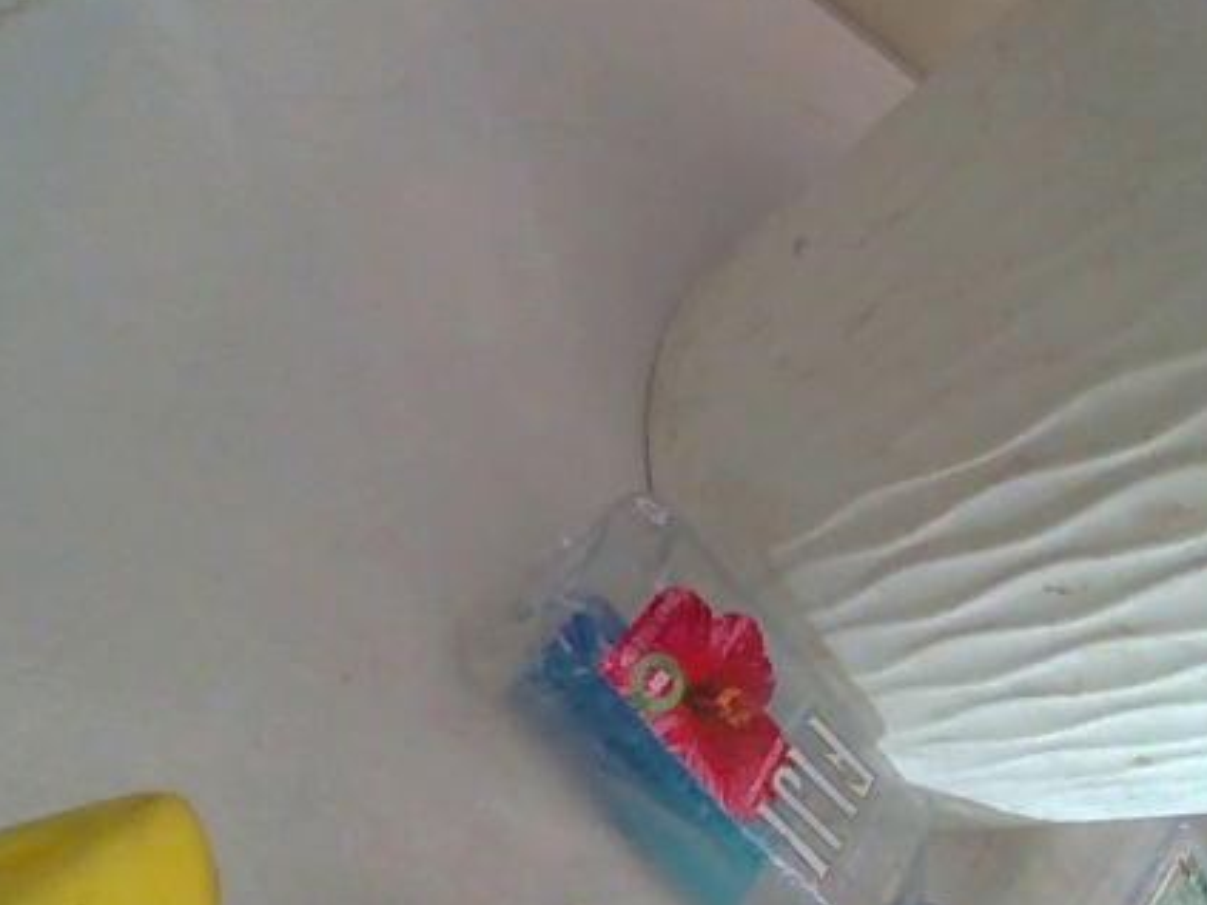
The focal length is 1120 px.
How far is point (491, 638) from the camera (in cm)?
28.2
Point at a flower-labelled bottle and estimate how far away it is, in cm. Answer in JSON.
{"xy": [710, 732], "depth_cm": 25.1}
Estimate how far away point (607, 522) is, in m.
0.264
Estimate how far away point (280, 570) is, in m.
0.253
